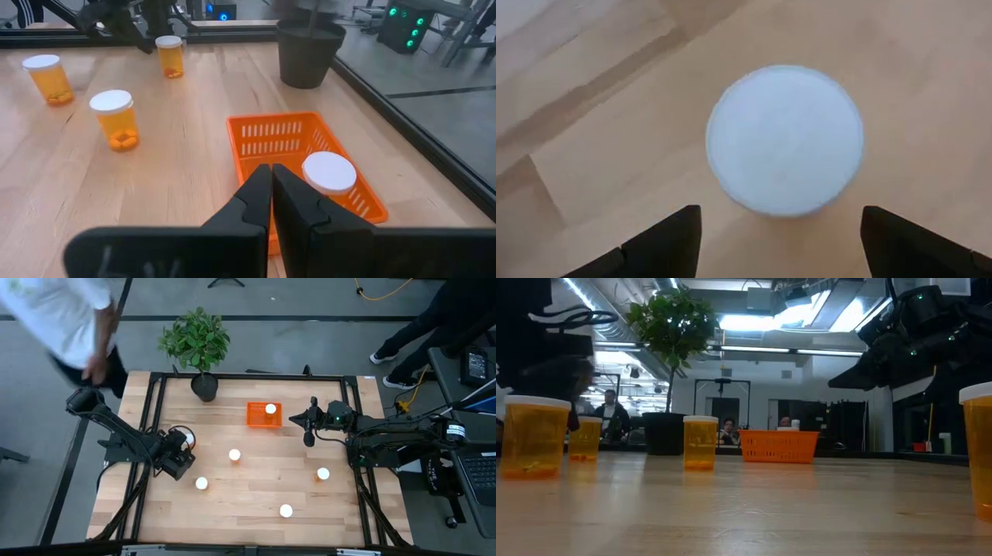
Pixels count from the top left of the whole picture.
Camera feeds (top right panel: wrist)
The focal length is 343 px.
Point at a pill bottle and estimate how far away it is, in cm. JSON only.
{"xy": [784, 140], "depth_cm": 10.5}
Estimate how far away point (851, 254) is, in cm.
15.2
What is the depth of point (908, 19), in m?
0.179
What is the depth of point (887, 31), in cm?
17.9
